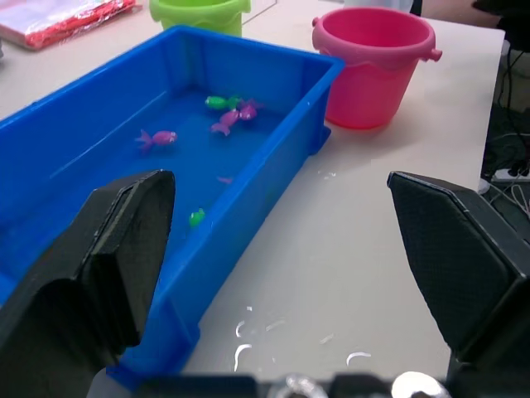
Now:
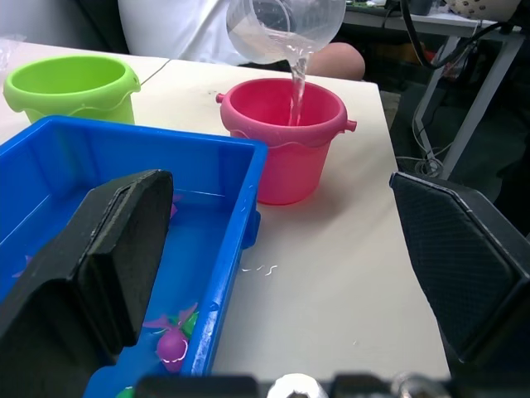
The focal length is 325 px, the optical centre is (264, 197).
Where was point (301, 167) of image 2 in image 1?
[376, 89]
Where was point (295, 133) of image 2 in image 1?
[373, 54]
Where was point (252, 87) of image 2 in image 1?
[347, 13]
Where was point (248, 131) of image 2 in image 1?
[330, 48]
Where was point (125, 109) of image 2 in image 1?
[235, 27]
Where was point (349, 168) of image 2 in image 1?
[434, 108]
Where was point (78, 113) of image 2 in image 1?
[199, 24]
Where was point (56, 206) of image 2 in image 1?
[173, 99]
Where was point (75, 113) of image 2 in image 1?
[197, 24]
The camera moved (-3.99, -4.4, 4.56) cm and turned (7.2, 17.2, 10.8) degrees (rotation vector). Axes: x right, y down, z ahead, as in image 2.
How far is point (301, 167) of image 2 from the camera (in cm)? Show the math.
In image 1: (376, 89)
Lens distortion: small
Without the rotation = (376, 89) rotated by (-7.2, -17.2, -10.8) degrees = (256, 128)
Parallax in x = 256 - 301 = -45 px
Pixels from centre = 256 - 264 = -8 px
Depth = (focal length · move right - pixels from centre · move ahead) / parallax = (325 · (-3.99) - (-8) · 4.56) / (-45) = (-1296.75 - (-36.48)) / (-45) = -1260.27 / (-45) = 28.0 cm
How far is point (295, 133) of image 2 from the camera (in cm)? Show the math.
In image 1: (373, 54)
Lens distortion: small
Without the rotation = (373, 54) rotated by (-7.2, -17.2, -10.8) degrees = (247, 98)
Parallax in x = 247 - 295 = -48 px
Pixels from centre = 247 - 264 = -17 px
Depth = (focal length · move right - pixels from centre · move ahead) / parallax = (325 · (-3.99) - (-17) · 4.56) / (-48) = (-1296.75 - (-77.52)) / (-48) = -1219.23 / (-48) = 25.4 cm
